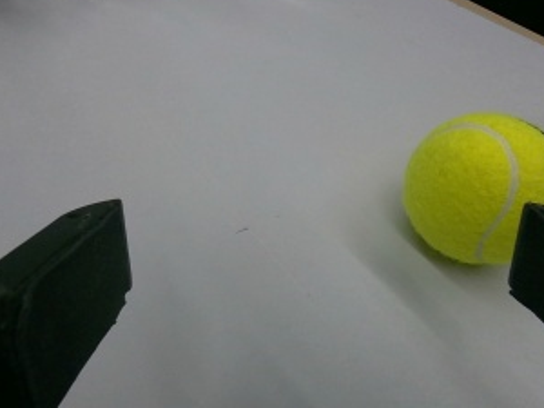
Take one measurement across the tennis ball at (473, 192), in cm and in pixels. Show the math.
Physical size ≈ 6.3 cm
Endpoints: (424, 239), (540, 130)
Apparent size = √((540 - 424)² + (239 - 130)²) = 159 px
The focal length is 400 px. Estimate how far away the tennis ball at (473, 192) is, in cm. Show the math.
Depth = focal length × physical size / apparent size = 400 × 6.3 / 159 = 15.8 cm
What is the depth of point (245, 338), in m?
0.146
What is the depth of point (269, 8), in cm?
35.0
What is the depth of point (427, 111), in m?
0.272
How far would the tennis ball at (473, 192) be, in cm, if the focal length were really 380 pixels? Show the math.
Depth = focal length × physical size / apparent size = 380 × 6.3 / 159 = 15.1 cm
